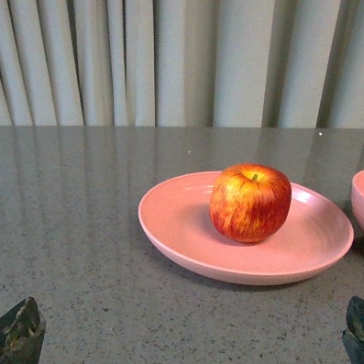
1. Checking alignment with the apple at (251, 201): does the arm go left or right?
right
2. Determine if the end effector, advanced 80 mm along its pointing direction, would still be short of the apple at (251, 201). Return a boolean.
True
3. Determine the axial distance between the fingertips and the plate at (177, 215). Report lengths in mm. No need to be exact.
252
